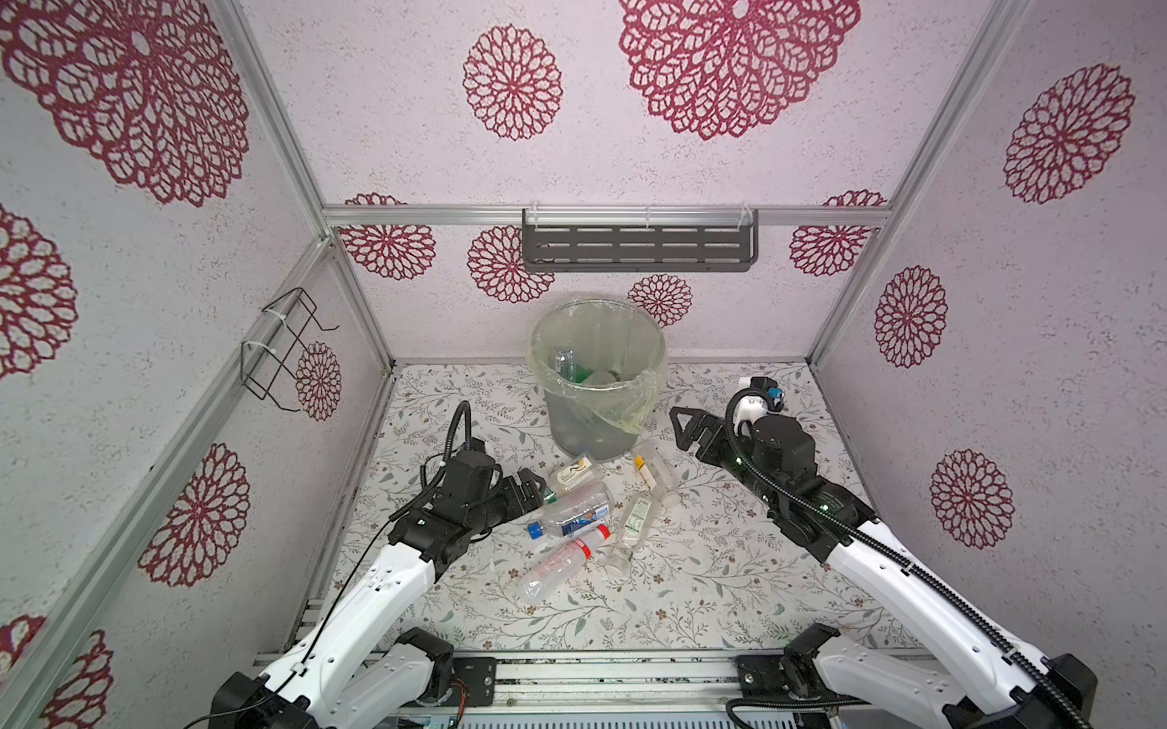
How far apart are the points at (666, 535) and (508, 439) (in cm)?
42.3
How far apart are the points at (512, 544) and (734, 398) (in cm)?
55.0
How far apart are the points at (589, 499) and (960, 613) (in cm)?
63.8
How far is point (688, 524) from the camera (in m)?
0.935
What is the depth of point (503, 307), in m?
1.151
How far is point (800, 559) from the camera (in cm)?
89.0
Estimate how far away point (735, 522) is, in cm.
94.1
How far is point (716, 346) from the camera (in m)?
1.264
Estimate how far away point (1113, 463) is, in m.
0.579
